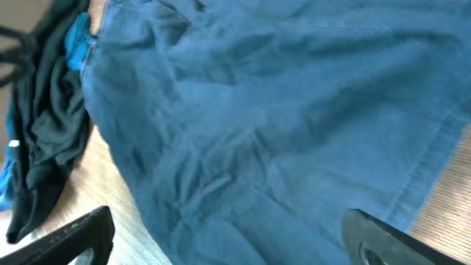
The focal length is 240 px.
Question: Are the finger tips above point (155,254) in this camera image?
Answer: Yes.

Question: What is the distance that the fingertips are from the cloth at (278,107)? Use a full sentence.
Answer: From the fingertips, the distance to the cloth at (278,107) comes to 13.5 cm.

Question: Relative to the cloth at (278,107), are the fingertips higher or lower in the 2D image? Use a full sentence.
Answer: The fingertips are lower in the 2D image.

